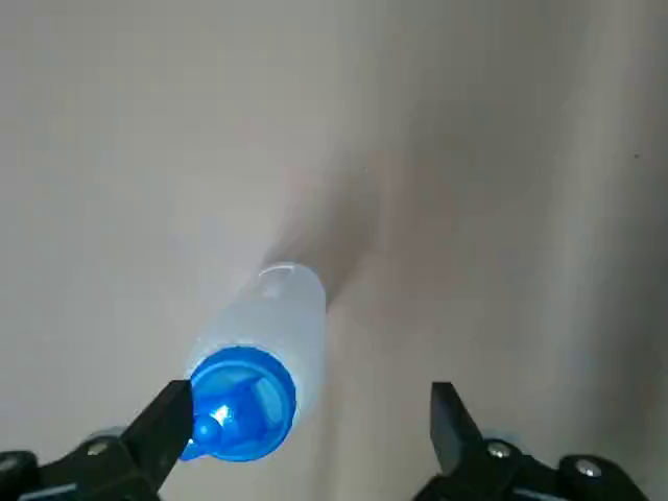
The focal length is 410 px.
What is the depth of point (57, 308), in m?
0.454
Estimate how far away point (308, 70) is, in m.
0.423
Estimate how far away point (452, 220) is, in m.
0.447
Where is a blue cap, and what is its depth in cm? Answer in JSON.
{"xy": [244, 401], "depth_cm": 20.8}
